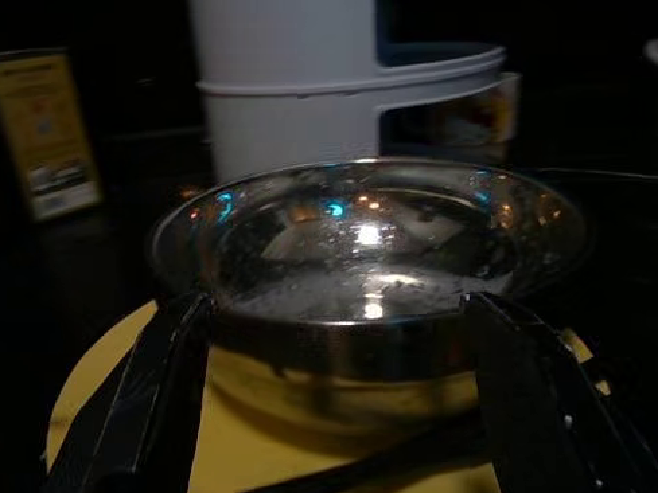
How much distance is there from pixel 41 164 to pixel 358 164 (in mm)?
326

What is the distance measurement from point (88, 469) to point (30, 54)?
478 millimetres

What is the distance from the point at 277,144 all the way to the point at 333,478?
9.64 inches

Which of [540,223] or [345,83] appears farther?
[345,83]

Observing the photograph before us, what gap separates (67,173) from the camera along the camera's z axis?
48.2cm

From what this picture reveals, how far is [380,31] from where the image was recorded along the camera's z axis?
334 mm

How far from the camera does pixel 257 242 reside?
9.80 inches

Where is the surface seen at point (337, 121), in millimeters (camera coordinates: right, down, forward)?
(5, -80, 351)

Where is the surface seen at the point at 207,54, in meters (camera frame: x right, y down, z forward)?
(-0.085, -0.135, 0.379)

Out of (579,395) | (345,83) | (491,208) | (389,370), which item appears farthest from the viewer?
(345,83)

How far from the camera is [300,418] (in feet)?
0.559

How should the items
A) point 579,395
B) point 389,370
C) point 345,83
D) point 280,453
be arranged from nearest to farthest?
1. point 579,395
2. point 389,370
3. point 280,453
4. point 345,83

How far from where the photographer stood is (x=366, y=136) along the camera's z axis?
353 millimetres

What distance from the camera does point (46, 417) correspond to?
0.236 meters

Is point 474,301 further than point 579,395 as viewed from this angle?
Yes

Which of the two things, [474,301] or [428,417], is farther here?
[428,417]

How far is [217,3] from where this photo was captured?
13.86 inches

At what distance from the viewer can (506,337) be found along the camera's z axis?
92 mm

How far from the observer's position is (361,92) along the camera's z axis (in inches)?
13.46

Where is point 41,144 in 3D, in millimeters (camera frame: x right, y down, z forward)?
(-250, -89, 461)

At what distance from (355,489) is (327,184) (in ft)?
0.483

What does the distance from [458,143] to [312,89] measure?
23.1cm

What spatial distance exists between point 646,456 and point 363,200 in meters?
0.207
